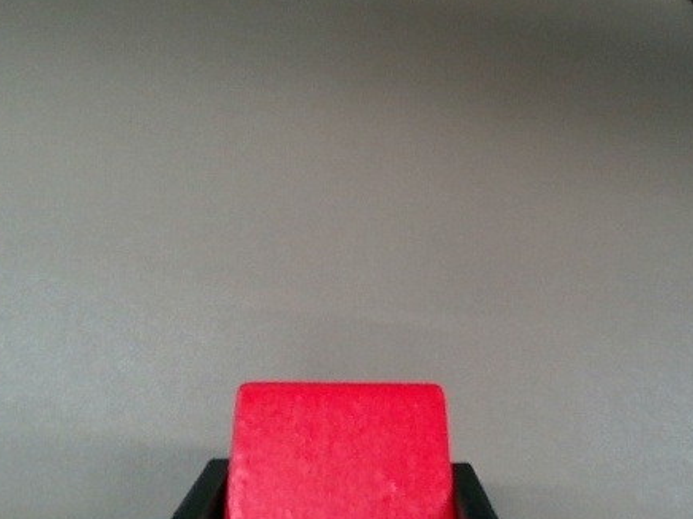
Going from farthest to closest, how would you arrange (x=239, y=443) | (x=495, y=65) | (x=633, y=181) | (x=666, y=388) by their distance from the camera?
1. (x=495, y=65)
2. (x=633, y=181)
3. (x=666, y=388)
4. (x=239, y=443)

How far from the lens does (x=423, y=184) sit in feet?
0.977

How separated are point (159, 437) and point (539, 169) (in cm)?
21.5

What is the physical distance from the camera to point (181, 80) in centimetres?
31.5

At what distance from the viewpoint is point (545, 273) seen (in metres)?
0.283

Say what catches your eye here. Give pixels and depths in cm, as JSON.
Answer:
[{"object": "red block", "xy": [334, 502], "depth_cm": 13.6}]

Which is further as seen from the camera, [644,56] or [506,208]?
[644,56]

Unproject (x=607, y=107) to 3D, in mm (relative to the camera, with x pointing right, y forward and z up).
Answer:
(137, 315, 80)

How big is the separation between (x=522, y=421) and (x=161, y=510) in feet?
0.504

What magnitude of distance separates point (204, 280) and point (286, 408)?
146mm

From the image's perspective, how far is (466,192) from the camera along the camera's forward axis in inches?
11.68

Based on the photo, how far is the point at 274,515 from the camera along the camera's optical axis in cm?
13.4

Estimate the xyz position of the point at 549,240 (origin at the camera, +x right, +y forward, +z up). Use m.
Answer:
(0.097, 0.289, 0.009)

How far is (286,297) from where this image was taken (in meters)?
0.278

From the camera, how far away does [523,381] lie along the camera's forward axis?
266 mm

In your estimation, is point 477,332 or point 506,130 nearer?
point 477,332

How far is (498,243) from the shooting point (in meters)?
0.288

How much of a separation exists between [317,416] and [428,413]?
0.087 feet
